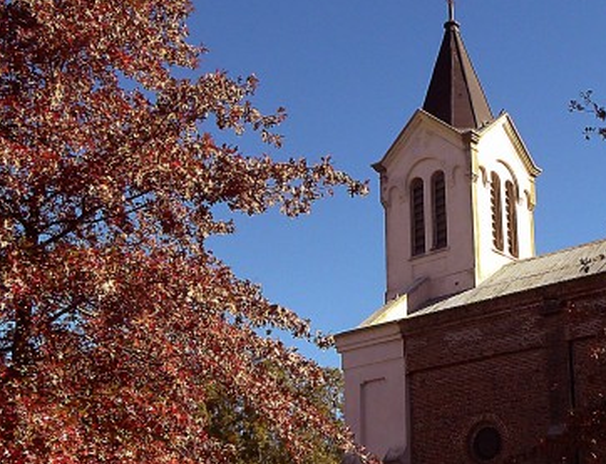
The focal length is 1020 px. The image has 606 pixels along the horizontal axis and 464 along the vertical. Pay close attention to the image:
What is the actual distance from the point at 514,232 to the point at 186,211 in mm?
20668

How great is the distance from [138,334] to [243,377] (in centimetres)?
93

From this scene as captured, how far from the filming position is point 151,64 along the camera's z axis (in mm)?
8589

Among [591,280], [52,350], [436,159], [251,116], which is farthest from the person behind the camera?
[436,159]

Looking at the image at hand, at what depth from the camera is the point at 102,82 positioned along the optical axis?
8.41 metres

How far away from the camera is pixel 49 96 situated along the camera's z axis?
7.90 metres

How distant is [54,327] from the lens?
7.43 m

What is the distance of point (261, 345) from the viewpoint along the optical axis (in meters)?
8.03

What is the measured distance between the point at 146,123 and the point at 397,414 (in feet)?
56.6

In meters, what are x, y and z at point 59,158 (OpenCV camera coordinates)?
(-1.68, -0.50, 7.51)

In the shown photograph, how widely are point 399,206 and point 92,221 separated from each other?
20.9m

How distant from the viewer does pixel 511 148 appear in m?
28.3

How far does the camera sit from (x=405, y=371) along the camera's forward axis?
24142mm

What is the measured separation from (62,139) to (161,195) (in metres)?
0.80

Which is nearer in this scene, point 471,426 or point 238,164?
point 238,164

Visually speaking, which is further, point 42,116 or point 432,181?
point 432,181

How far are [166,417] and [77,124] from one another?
2.22m

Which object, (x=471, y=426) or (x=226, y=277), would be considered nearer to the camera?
(x=226, y=277)

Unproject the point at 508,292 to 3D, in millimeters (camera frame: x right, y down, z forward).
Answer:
(4726, 1381, 23119)

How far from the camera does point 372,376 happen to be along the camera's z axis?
982 inches

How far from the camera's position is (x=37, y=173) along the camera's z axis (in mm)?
7399

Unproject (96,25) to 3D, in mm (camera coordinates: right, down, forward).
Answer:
(-1516, -1521, 8090)

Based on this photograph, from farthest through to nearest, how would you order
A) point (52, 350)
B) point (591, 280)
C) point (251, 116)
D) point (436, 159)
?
point (436, 159), point (591, 280), point (251, 116), point (52, 350)
